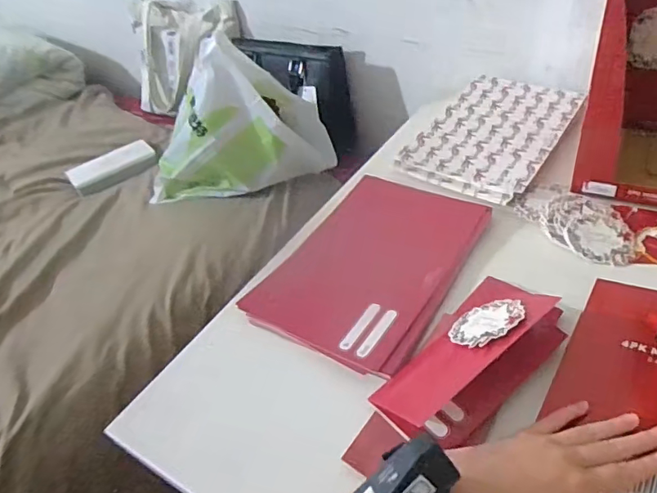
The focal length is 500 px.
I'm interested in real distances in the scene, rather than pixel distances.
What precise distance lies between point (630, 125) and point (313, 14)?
0.61 meters

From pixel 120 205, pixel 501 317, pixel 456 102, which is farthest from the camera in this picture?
pixel 120 205

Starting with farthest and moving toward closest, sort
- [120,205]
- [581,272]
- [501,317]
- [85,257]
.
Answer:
[120,205] > [85,257] > [581,272] > [501,317]

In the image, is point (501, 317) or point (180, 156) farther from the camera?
point (180, 156)

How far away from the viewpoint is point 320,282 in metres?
0.55

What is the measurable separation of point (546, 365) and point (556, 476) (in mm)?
119

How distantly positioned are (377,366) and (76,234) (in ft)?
2.24

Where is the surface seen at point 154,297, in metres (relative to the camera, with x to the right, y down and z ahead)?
(-0.254, 0.076, 0.761)

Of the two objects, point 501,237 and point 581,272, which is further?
point 501,237

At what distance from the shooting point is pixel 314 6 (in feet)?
3.21

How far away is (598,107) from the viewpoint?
0.53m

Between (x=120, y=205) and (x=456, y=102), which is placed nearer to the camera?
(x=456, y=102)

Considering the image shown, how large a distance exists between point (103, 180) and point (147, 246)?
28.6 cm

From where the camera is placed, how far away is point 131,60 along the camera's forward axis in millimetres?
1348

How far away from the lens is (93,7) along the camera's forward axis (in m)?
1.25

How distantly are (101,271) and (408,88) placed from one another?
24.89 inches

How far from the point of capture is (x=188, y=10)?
1241 mm

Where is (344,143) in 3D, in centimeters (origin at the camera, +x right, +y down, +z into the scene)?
(3.5, -20.1, 101.0)

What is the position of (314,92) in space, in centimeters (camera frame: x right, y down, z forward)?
(-2.4, -28.9, 97.8)

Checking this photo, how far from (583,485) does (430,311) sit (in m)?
0.22

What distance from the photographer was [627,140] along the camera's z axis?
657mm

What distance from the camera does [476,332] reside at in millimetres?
431

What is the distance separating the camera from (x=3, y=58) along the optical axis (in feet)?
4.83
